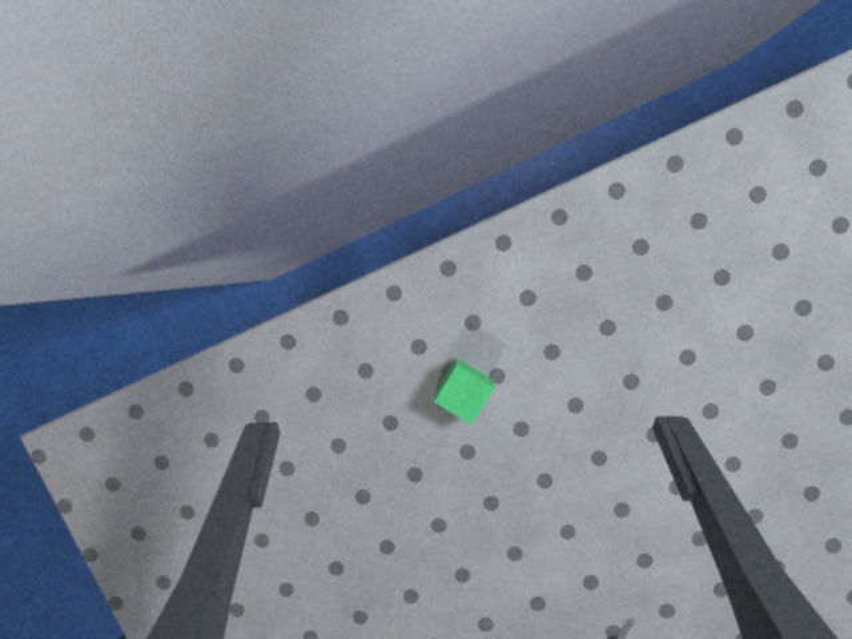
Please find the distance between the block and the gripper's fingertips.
It's 30.1 centimetres.

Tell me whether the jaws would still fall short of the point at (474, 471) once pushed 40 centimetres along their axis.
No.

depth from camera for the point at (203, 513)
49.4 centimetres or so.

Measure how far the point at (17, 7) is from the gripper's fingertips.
21.6 centimetres from the fingertips.

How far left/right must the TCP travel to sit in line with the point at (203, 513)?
From here, 20.4 centimetres to the left.

